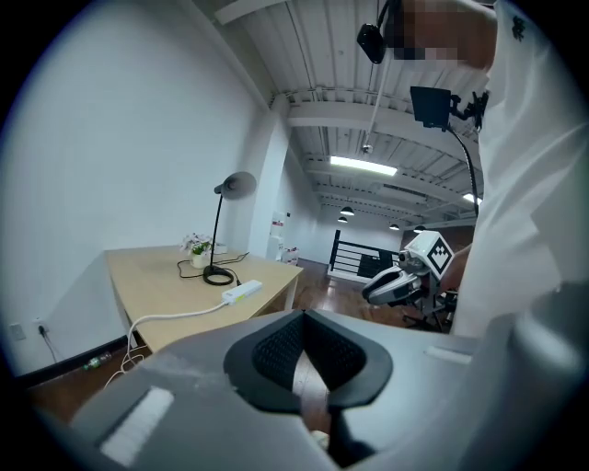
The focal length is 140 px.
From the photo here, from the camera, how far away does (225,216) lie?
4.803ft

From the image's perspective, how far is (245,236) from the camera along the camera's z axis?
1.572m

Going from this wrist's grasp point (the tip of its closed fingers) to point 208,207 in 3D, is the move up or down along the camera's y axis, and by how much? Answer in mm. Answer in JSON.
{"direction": "up", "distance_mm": 351}

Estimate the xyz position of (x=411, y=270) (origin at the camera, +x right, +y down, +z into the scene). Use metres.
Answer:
(0.230, 0.065, 0.225)

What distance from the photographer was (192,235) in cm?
62.2

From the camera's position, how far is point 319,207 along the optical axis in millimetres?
4616

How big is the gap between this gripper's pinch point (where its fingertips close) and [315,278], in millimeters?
2983

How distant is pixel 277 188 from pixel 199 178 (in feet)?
3.600

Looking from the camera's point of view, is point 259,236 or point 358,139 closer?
point 259,236

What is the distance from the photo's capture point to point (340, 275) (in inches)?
132.84

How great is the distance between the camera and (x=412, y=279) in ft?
0.680

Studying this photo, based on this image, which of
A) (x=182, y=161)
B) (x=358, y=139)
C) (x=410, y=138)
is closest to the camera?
(x=182, y=161)

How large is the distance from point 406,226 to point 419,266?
5.213 metres

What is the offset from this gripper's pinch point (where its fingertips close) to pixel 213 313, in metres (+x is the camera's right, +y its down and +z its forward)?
(-0.270, 0.188, 0.267)

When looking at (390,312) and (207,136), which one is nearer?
(207,136)

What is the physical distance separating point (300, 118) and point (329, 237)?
3.542 metres

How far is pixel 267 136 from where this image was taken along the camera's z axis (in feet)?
4.857

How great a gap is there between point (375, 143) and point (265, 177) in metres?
2.198

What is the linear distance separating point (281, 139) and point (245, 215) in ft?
3.905

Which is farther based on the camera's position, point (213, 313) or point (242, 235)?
point (242, 235)

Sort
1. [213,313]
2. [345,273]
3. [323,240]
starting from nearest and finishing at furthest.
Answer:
[213,313] < [345,273] < [323,240]

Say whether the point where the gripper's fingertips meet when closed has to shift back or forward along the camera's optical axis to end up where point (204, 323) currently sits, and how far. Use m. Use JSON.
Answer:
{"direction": "forward", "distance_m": 0.213}

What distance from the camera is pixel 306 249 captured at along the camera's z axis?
15.225 ft

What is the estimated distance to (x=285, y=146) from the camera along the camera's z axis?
1.874 meters

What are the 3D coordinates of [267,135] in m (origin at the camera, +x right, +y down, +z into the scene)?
(-0.344, -1.267, 1.480)

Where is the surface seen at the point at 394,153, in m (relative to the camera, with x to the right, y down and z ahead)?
(1.962, -1.685, 2.167)

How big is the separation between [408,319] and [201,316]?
267.0 centimetres
